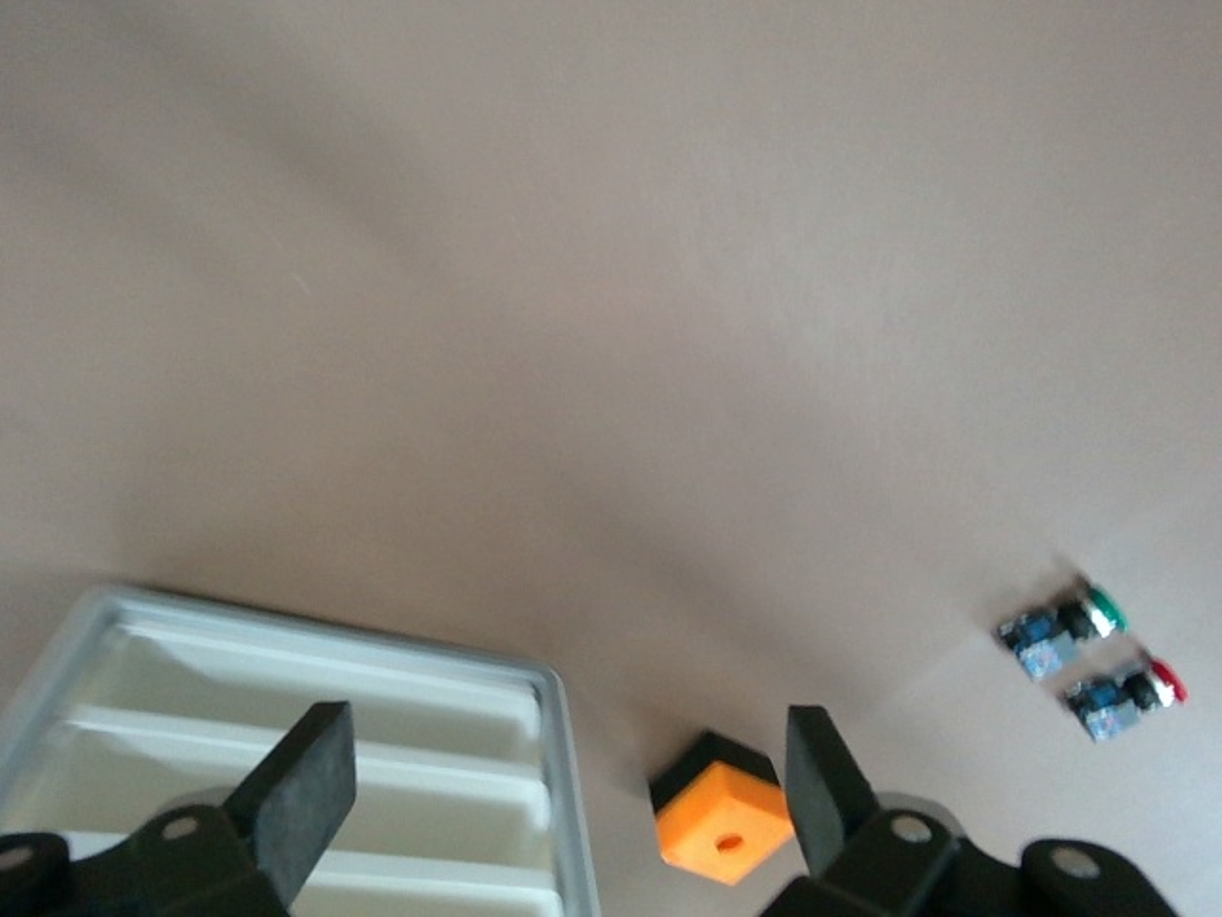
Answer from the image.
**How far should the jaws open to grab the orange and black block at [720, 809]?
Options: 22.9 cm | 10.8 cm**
10.8 cm

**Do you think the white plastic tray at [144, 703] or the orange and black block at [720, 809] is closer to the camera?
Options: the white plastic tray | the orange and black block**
the white plastic tray

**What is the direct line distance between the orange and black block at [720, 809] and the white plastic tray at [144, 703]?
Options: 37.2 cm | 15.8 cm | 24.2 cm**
37.2 cm

